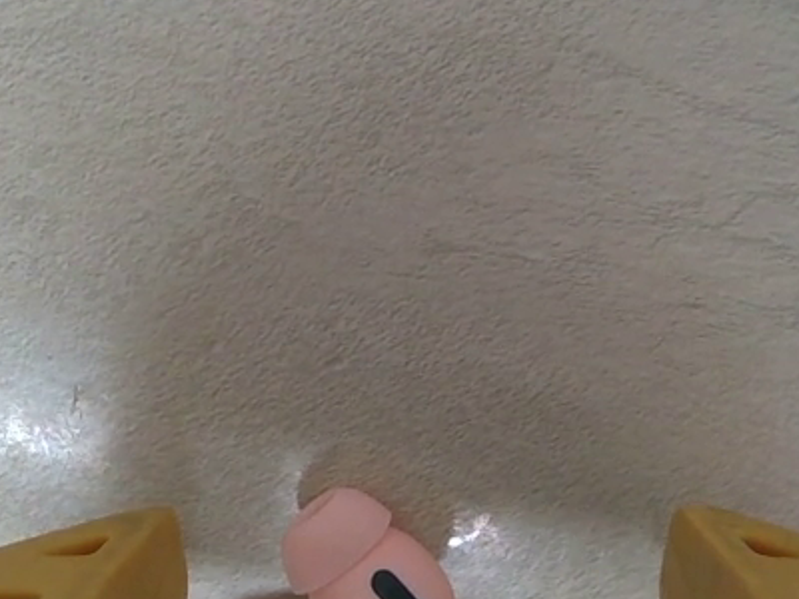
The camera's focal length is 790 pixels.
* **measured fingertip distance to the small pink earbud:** 0.9 centimetres
